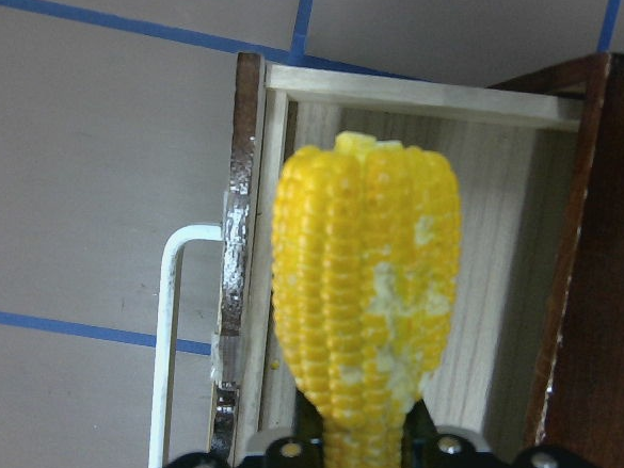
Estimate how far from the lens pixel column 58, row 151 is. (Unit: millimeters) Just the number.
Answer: 377
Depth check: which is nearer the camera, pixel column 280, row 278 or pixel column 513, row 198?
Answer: pixel column 280, row 278
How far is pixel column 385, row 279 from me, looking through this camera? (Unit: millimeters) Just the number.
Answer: 120
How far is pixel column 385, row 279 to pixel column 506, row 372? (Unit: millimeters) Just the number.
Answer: 207
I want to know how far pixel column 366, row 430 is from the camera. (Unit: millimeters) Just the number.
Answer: 125
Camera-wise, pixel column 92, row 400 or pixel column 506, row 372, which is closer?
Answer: pixel column 506, row 372
